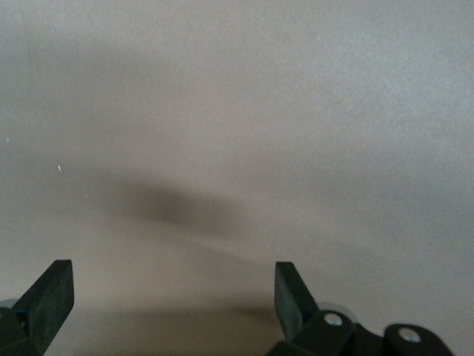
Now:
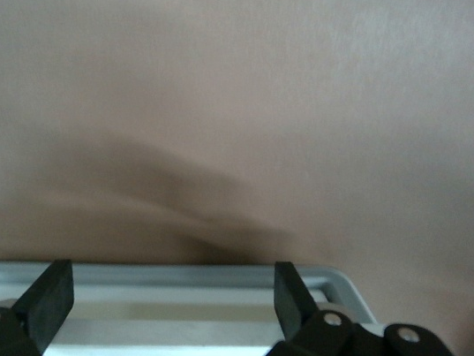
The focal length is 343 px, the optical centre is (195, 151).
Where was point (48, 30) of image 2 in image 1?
[119, 262]
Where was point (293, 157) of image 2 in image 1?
hidden
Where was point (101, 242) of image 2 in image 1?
out of view
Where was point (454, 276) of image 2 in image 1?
out of view
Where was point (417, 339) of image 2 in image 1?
on the gripper
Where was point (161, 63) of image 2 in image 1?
[211, 281]
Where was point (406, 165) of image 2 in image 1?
hidden
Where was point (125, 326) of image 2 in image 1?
out of view
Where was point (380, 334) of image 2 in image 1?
on the gripper
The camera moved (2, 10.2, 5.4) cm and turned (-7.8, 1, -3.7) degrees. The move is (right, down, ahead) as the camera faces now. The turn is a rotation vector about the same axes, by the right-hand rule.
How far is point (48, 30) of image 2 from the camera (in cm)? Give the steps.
Same point in image 1: (119, 262)
Lens distortion: small
With the camera's turn undone = (119, 262) rotated by (7.8, -1, 3.7) degrees = (110, 208)
Shift in y = 208 - 30 = 178 px
Pixels from centre = 208 - 151 = 57 px
Depth = (focal length · move down - pixels from centre · move ahead) / shift = (343 · 10.2 - 57 · 5.4) / 178 = (3498.6 - 307.8) / 178 = 3190.8 / 178 = 17.9 cm
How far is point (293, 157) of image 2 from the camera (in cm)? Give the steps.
Same point in image 1: hidden, so can't triangulate
Estimated depth ≈ 19.8 cm
